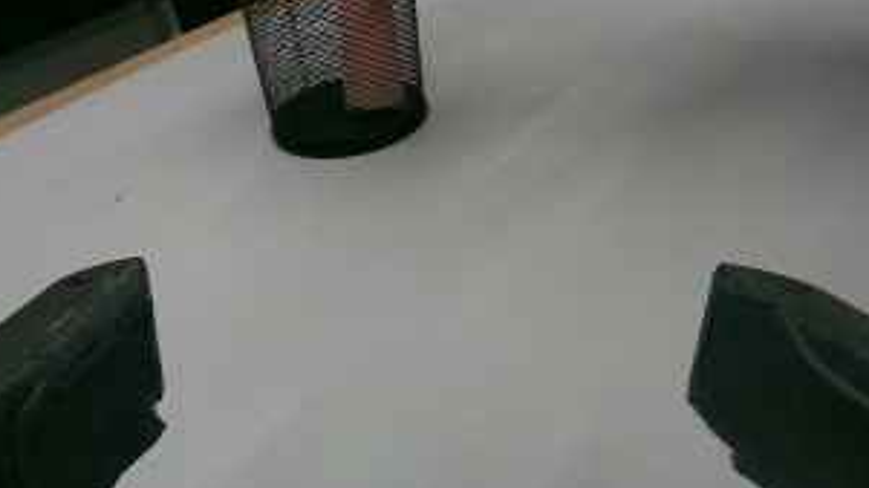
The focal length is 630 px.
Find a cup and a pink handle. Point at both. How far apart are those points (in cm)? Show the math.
Cup: pixel (310, 59), depth ≈ 28.7 cm
Pink handle: pixel (373, 41), depth ≈ 28.9 cm
Offset across the image ≈ 3.0 cm
Depth offset = 28.9 − 28.7 = 0.2 cm
Straight-line distance = √(offset across the image² + depth offset²) = √(3.0² + 0.2²) = 3.0 cm
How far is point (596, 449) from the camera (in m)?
0.17
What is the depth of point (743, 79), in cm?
30.9
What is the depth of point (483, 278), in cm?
22.5
